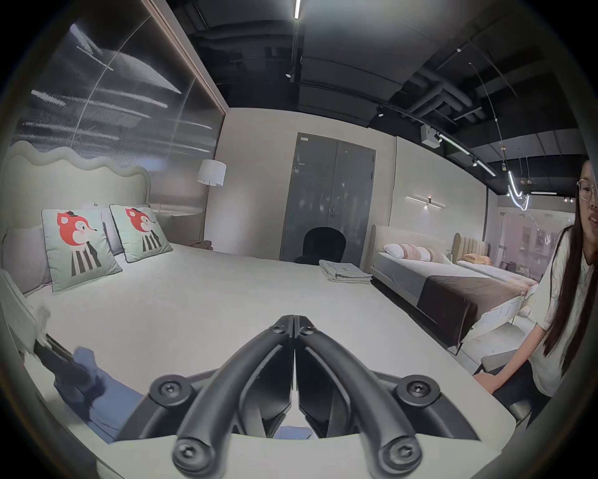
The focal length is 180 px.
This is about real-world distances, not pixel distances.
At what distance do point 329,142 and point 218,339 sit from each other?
3153 mm

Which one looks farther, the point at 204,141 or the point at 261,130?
the point at 261,130

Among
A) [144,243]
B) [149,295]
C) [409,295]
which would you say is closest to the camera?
[149,295]

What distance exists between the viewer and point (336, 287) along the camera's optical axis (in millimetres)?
956

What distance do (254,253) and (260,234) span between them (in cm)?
34.1

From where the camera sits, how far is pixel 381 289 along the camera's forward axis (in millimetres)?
2398

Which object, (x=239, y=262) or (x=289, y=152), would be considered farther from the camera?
(x=289, y=152)

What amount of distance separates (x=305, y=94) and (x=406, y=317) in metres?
3.023

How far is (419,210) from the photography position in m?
2.983

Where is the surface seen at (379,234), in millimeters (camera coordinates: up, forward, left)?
(97, 2792, -1361)

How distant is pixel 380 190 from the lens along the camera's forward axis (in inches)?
114.76

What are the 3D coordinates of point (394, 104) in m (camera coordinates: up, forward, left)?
(2.757, 2.535, -1.935)

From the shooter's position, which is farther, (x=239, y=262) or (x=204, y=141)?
(x=204, y=141)

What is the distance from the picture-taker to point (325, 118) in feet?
8.771

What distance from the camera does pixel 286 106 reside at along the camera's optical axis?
2615mm

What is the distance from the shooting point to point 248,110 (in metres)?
2.577

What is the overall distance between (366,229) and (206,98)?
11.128 feet

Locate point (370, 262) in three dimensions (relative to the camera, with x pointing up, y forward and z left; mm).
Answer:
(-381, 2906, -1240)

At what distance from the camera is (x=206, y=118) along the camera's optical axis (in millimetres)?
2030

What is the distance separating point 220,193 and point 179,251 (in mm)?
1899

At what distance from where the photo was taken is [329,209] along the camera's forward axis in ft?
9.579

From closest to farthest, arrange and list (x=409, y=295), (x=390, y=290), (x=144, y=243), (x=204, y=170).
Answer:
(x=144, y=243) → (x=409, y=295) → (x=204, y=170) → (x=390, y=290)

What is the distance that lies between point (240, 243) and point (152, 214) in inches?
74.22
